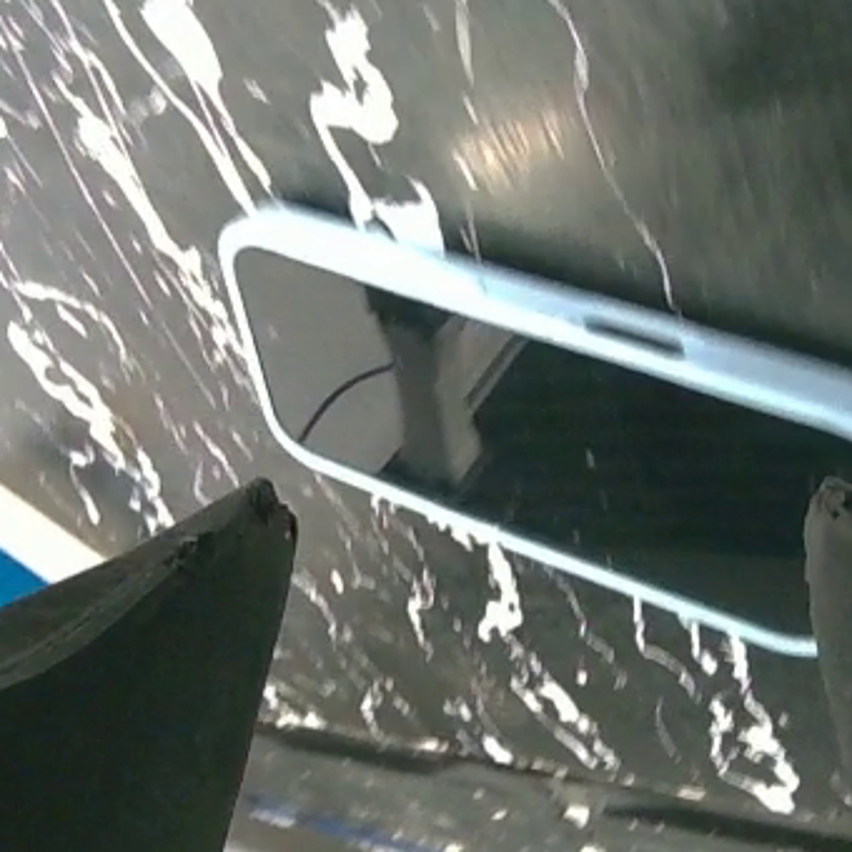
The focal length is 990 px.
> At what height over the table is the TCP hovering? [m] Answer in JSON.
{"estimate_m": 0.056}
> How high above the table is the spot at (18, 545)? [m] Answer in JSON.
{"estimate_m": 0.016}
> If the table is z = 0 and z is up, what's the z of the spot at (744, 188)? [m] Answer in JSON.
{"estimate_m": 0.000}
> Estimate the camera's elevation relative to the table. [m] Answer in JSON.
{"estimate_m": 0.144}
